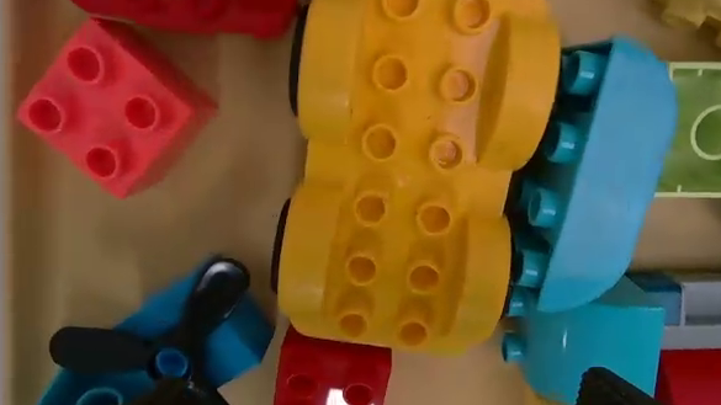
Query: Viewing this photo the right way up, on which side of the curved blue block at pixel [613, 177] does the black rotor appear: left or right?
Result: left
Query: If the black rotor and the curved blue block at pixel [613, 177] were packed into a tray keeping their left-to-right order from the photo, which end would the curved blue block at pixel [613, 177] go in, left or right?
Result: right
